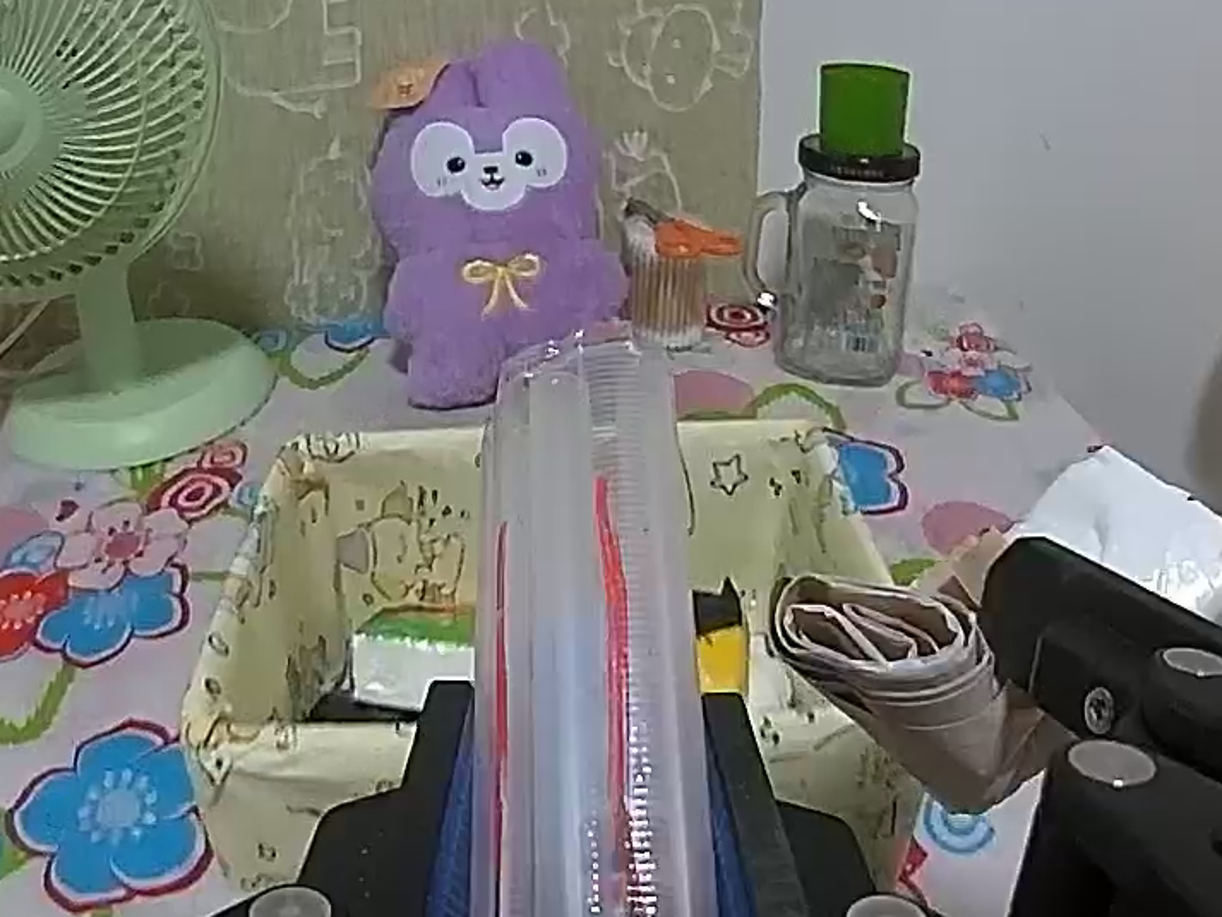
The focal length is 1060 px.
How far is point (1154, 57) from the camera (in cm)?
67.7
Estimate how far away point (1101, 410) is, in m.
0.820
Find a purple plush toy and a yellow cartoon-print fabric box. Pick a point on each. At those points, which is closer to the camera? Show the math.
Purple plush toy: at (492, 170), depth ≈ 58.7 cm
Yellow cartoon-print fabric box: at (369, 527), depth ≈ 38.2 cm
Compare the depths: 38.2 < 58.7
Answer: yellow cartoon-print fabric box
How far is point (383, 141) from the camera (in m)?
0.647
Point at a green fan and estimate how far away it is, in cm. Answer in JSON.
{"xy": [7, 62], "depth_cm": 39.7}
